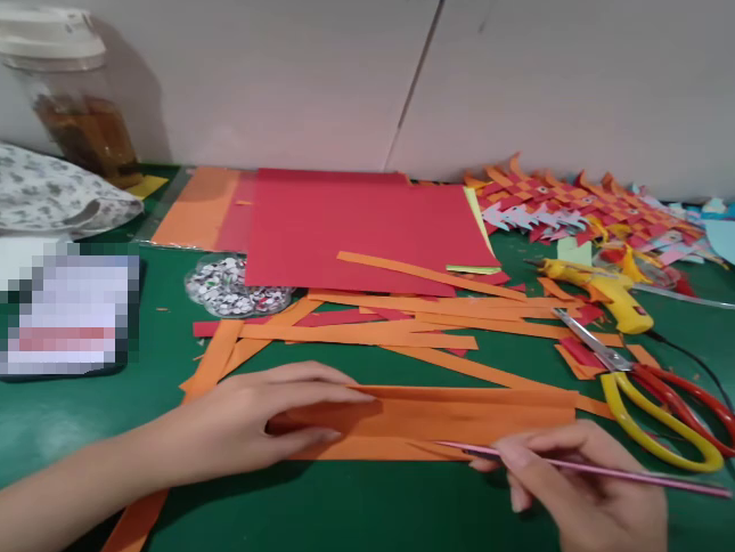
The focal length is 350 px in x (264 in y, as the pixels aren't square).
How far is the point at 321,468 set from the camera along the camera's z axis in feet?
0.674

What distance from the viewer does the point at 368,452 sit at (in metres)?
0.219

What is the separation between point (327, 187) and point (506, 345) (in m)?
0.349

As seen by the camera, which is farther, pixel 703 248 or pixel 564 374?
pixel 703 248

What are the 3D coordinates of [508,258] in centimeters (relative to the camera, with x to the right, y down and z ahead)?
(17.2, -2.5, 45.9)

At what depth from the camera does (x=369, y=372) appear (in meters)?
0.275

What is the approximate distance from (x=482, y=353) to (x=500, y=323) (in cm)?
5.1

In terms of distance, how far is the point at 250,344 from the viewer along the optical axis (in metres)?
0.275

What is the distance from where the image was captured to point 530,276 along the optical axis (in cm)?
43.1

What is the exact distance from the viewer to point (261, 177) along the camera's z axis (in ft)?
1.643

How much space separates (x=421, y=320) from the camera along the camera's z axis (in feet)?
1.099

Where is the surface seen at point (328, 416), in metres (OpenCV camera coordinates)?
(-0.026, 0.126, 0.223)

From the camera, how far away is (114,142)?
15.75 inches

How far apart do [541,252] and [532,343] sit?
0.200 m

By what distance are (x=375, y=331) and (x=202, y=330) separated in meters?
0.146

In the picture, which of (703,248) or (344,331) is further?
(703,248)

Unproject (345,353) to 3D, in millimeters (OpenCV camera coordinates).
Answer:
(-18, 87, 286)

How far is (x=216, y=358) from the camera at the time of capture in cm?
25.9

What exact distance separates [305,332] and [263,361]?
49mm

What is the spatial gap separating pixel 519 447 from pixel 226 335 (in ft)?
0.739
